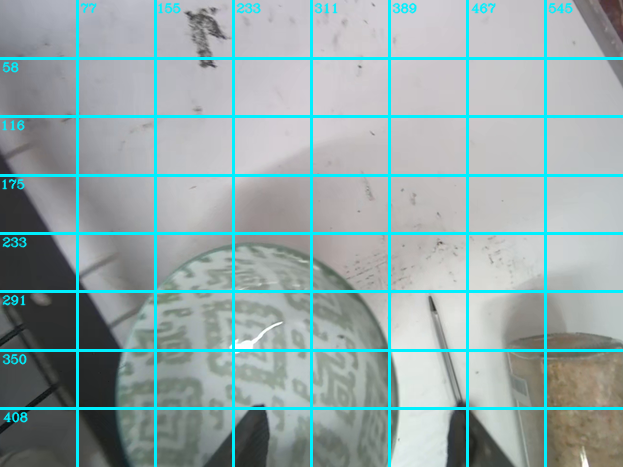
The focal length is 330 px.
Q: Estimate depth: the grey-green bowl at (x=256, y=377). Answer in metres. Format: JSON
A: {"estimate_m": 0.184}
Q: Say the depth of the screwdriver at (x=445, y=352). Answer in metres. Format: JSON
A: {"estimate_m": 0.198}
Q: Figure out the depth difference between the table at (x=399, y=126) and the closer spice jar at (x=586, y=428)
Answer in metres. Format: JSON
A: {"estimate_m": 0.088}
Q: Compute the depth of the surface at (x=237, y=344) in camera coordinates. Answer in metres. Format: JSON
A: {"estimate_m": 0.184}
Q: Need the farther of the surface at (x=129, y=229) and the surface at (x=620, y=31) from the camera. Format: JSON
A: {"estimate": "surface at (x=620, y=31)"}
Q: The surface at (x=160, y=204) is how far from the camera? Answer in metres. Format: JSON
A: {"estimate_m": 0.235}
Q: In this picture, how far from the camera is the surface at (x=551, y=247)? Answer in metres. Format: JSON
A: {"estimate_m": 0.207}
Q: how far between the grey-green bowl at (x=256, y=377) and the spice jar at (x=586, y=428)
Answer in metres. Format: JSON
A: {"estimate_m": 0.171}
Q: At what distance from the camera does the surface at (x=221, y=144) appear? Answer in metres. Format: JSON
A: {"estimate_m": 0.239}
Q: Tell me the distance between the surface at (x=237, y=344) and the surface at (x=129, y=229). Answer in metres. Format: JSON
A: {"estimate_m": 0.109}
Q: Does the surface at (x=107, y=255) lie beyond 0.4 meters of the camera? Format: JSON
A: {"estimate": false}
